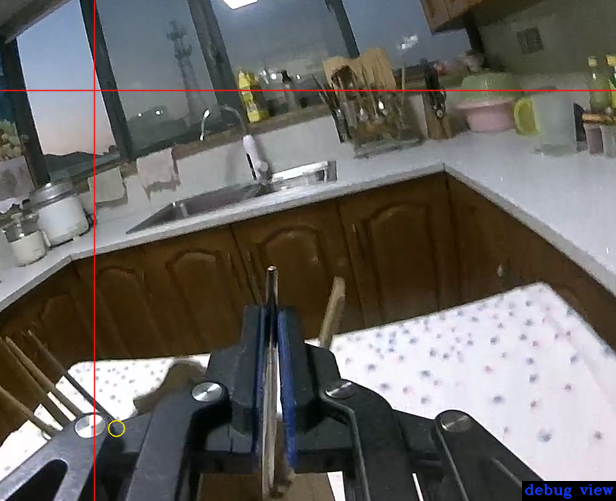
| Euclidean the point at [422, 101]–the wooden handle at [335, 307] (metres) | 1.5 |
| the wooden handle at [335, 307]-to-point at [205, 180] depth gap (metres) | 1.6 |
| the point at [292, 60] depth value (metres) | 1.7 |
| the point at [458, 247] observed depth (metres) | 1.2 |
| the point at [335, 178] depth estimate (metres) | 1.3 |
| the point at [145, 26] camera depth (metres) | 1.6 |
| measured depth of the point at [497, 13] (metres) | 1.1 |
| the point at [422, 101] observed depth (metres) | 1.5 |
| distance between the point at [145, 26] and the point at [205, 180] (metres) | 0.9 |
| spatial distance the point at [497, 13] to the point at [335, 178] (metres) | 1.0 |
